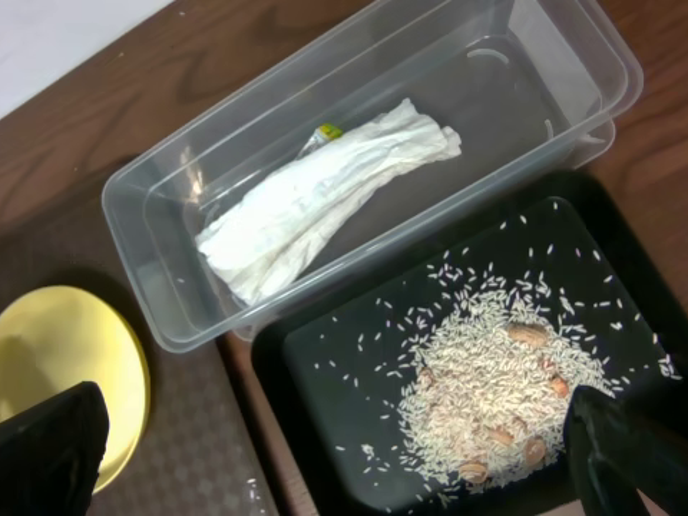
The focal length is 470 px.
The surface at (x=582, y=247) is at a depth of 33 cm.
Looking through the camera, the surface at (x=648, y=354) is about 32 cm away.
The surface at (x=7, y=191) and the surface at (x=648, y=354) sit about 58 cm from each other.
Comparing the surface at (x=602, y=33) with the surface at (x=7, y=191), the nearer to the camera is the surface at (x=602, y=33).
